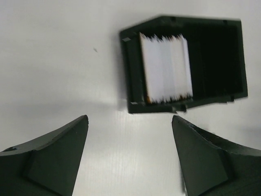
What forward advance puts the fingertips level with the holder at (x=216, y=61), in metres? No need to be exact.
0.13 metres

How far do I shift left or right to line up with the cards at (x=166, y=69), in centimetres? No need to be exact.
right: 5 centimetres

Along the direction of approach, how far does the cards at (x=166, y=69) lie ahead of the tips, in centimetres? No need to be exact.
8 centimetres

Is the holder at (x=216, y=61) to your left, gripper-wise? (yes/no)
no

